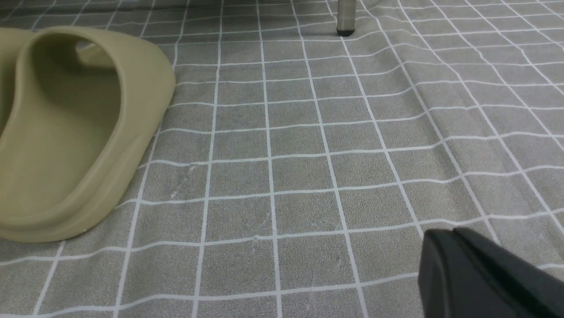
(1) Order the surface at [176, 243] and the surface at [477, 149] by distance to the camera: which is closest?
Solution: The surface at [176, 243]
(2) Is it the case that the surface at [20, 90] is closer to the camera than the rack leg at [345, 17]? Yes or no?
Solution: Yes
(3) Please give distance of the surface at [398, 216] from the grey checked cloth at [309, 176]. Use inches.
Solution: 2.9 inches
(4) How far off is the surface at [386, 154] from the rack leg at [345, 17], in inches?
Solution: 8.7 inches
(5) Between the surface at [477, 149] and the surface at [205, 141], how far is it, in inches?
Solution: 8.9 inches
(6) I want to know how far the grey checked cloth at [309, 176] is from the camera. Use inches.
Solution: 12.2 inches
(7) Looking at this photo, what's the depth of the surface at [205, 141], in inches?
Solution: 13.6 inches
